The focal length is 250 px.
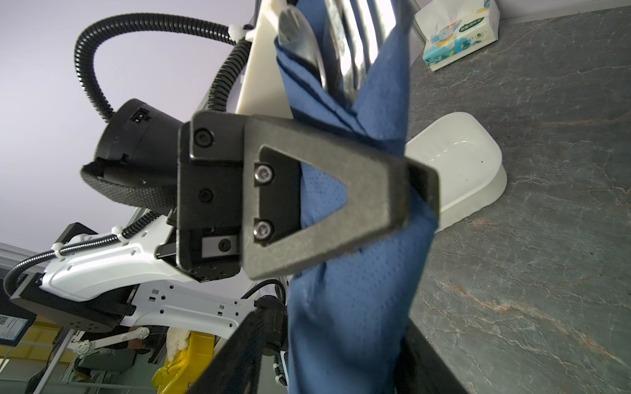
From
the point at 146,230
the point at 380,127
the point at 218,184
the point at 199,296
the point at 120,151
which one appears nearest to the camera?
the point at 380,127

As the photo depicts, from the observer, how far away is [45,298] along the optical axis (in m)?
0.30

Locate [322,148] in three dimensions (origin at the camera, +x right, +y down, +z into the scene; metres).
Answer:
(0.002, -0.014, 0.074)

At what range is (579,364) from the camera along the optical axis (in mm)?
246

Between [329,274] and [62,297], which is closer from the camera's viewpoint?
[329,274]

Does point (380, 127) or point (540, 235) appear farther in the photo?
point (540, 235)

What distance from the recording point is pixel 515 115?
393mm

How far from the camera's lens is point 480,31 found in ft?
1.54

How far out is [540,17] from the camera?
429 mm

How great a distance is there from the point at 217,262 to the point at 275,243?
42 mm

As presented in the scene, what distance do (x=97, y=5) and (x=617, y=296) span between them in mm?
891

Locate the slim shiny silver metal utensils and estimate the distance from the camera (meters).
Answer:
(351, 29), 0.071 meters

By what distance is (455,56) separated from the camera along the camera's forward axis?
534mm

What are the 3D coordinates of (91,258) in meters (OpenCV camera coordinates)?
(-0.246, 0.062, 0.287)

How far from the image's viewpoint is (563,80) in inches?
14.05

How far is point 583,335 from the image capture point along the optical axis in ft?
0.82

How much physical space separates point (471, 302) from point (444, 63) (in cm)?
49.0

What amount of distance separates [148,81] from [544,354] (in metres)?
0.79
